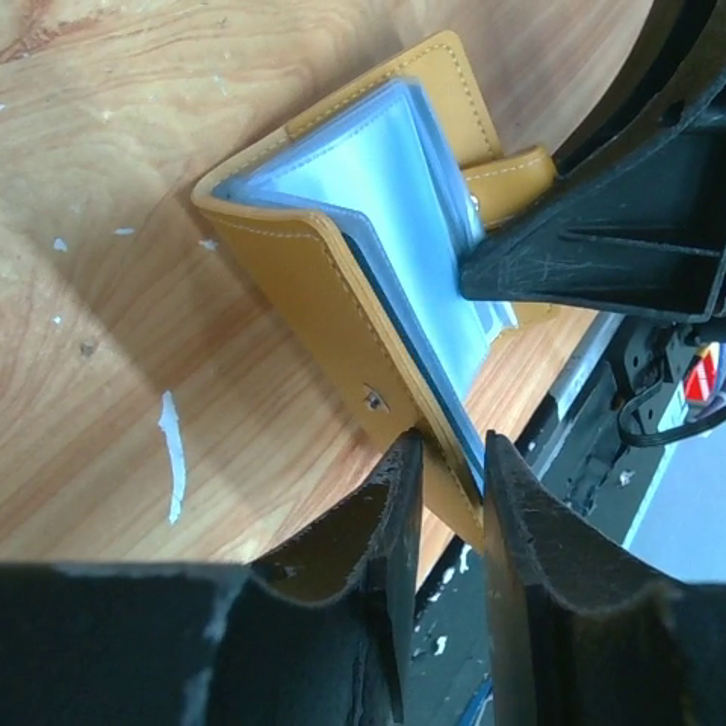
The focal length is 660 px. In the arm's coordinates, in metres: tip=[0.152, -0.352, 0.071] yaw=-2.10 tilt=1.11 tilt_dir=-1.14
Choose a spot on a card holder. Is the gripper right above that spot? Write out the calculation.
Card holder: pixel (285, 242)
Spot straight below the gripper: (288, 418)
Error right in the picture ≈ -0.030 m
Error up in the picture ≈ 0.044 m
Picture right, in the arm's axes = (cos(yaw), sin(yaw)) = (cos(-2.10), sin(-2.10)) = (-0.505, -0.863)
Picture up, in the arm's axes = (-sin(yaw), cos(yaw)) = (0.863, -0.505)
Move = error right * picture right + error up * picture up = -0.030 * (-0.505, -0.863) + 0.044 * (0.863, -0.505) = (0.053, 0.004) m
Target = tip + move = (0.152, -0.352) + (0.053, 0.004) = (0.205, -0.348) m
Distance to move = sqrt(0.053^2 + 0.004^2) = 0.053 m
Lined up (within 0.02 m)? 0.053 >= 0.02, so no
